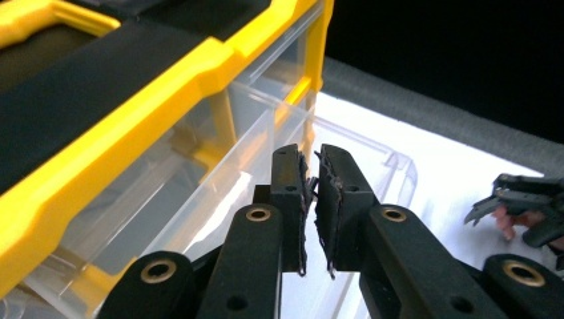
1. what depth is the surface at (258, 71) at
I'd estimate 0.175m.
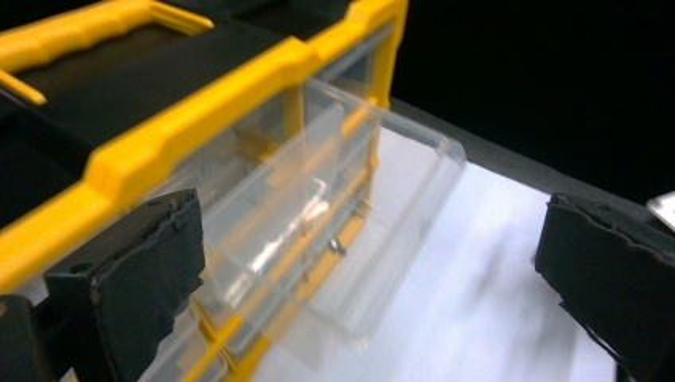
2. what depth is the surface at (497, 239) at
I'd estimate 0.496m.
